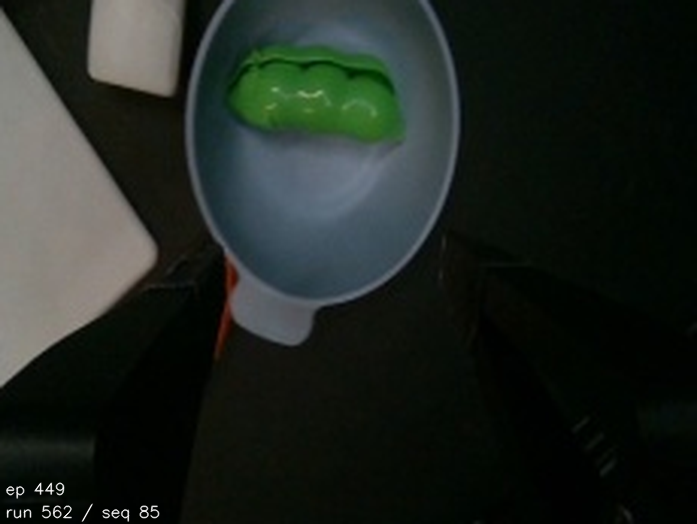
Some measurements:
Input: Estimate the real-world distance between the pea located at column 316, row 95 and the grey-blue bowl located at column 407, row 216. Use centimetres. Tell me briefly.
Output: About 6.8 centimetres.
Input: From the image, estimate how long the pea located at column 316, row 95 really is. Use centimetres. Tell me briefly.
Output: Maybe 8.2 centimetres.
